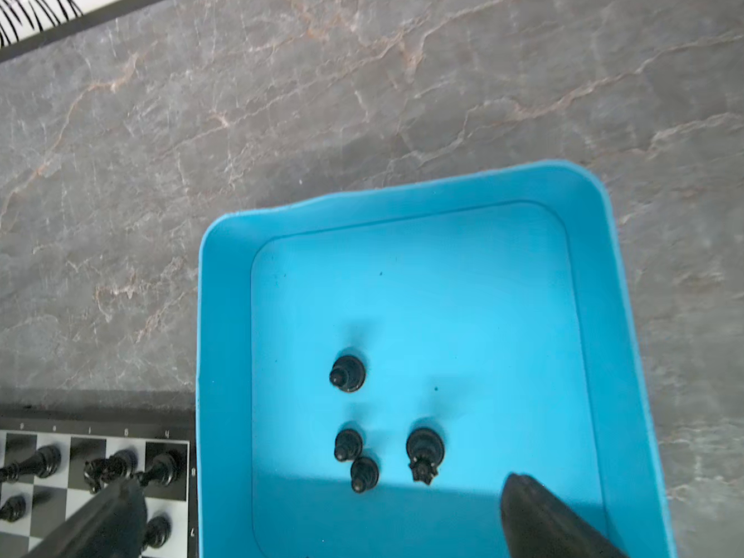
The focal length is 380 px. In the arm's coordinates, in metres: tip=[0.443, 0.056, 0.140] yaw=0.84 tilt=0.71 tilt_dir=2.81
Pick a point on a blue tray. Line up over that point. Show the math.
Blue tray: pixel (608, 296)
Spot straight below the gripper: (388, 417)
Error right in the image ≈ 0.096 m
Error up in the image ≈ 0.052 m
Image right, in the arm's axes = (cos(yaw), sin(yaw)) = (cos(0.84), sin(0.84)) = (0.667, 0.745)
Image up, in the arm's axes = (-sin(yaw), cos(yaw)) = (-0.745, 0.667)
Move = error right × image right + error up × image up = 0.096 × (0.667, 0.745) + 0.052 × (-0.745, 0.667) = (0.025, 0.106) m
Goal = tip + move = (0.443, 0.056) + (0.025, 0.106) = (0.468, 0.162) m
Distance to move = √(0.025² + 0.106²) = 0.109 m
Already lined up (within 0.02 m)? 0.109 ≥ 0.02, so no
